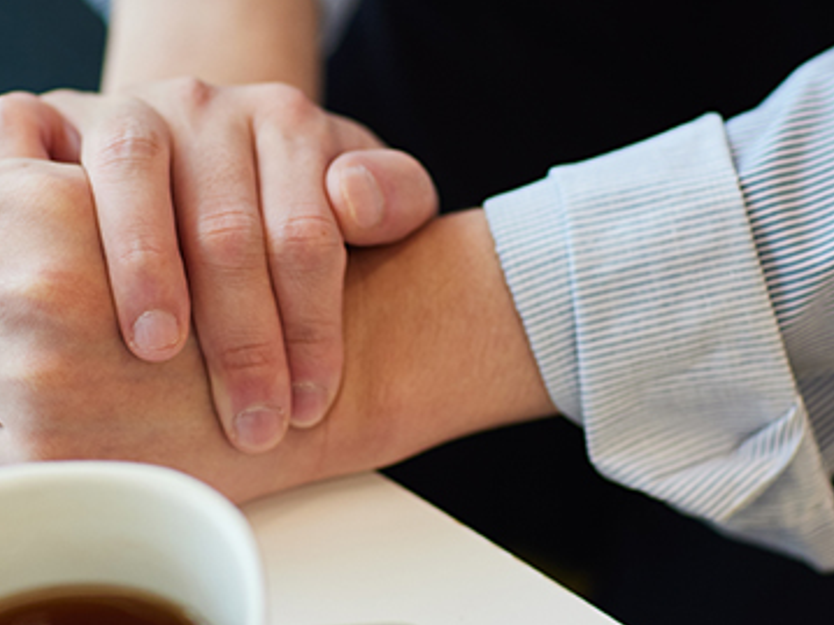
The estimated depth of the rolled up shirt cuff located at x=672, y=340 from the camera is 56.4 centimeters.
